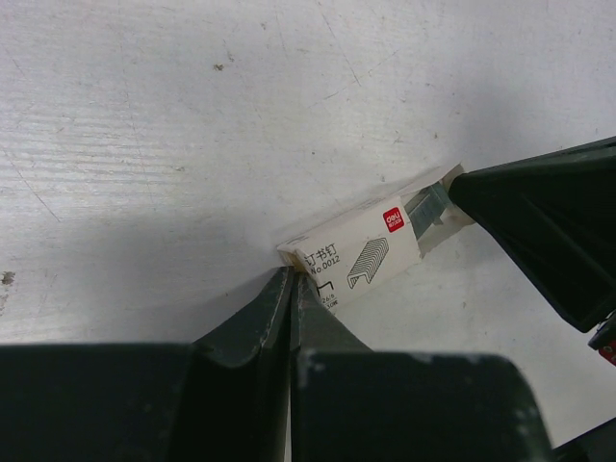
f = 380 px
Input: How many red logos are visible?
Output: one
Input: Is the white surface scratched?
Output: yes
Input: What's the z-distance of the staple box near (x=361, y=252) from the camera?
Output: ~147 millimetres
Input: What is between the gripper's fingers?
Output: a small white box of staples
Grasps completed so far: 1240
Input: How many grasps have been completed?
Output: 1240 grasps
